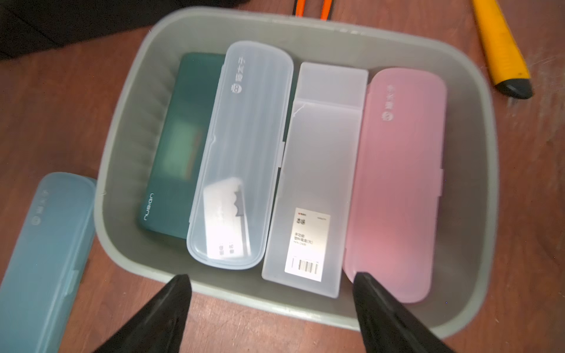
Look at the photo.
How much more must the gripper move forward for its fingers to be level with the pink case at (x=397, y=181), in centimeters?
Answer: The pink case at (x=397, y=181) is 11.1 centimeters ahead.
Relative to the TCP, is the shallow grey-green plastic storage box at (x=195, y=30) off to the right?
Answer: No
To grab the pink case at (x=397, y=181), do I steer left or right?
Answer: From what I can see, right.
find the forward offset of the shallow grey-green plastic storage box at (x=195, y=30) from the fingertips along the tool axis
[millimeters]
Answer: Roughly 210 millimeters ahead of the tips.
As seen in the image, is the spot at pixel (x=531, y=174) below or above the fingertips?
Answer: The spot at pixel (x=531, y=174) appears above the fingertips in the image.
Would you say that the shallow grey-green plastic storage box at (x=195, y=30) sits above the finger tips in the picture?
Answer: Yes.
